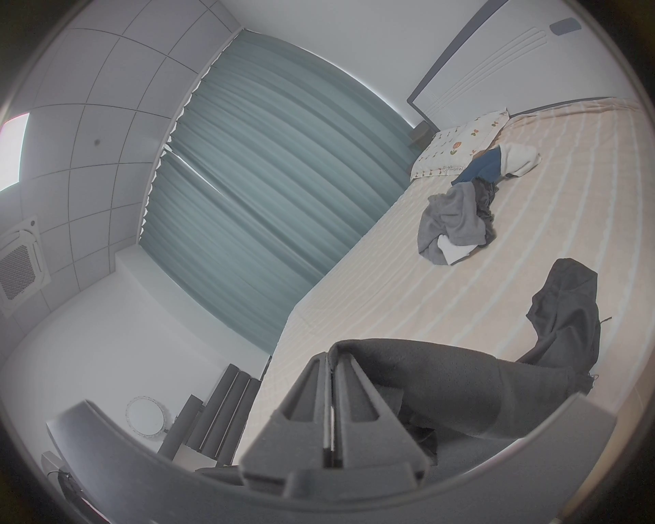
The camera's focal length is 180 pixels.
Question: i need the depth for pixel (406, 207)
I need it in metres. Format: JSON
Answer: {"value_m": 0.99}

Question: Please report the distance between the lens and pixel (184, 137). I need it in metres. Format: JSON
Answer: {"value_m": 1.41}

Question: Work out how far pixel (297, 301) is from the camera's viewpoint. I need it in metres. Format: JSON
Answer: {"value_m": 2.06}

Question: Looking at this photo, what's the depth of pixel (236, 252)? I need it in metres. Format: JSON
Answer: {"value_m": 1.90}

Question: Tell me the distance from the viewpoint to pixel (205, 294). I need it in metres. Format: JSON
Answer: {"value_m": 2.19}

